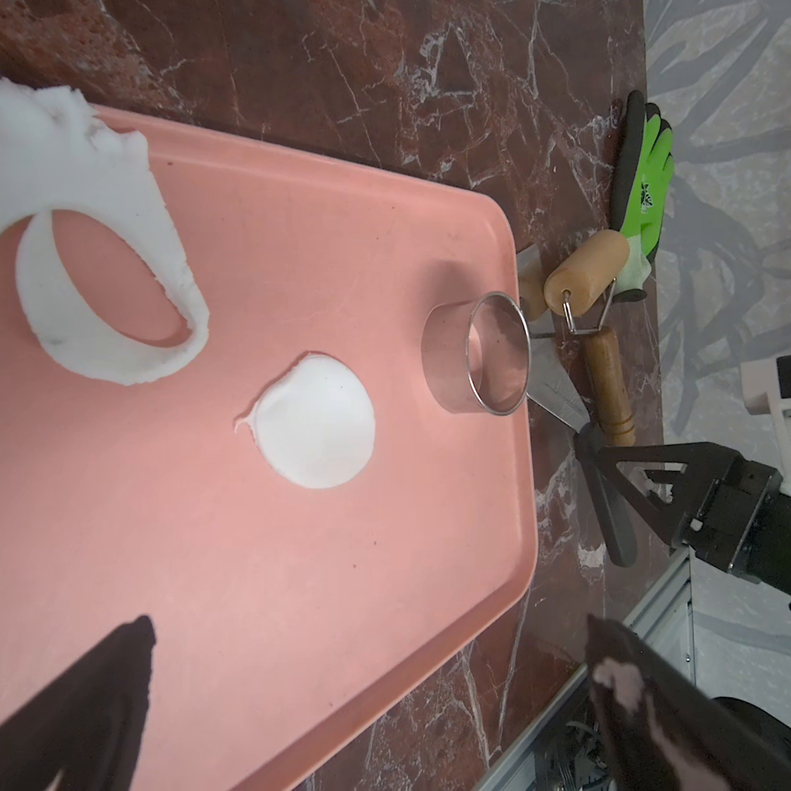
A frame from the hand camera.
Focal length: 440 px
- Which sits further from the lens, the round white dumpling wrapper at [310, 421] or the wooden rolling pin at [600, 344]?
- the wooden rolling pin
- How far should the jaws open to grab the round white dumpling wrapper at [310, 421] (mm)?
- 61 millimetres
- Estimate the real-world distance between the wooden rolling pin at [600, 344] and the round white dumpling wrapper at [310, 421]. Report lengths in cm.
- 30.3 centimetres
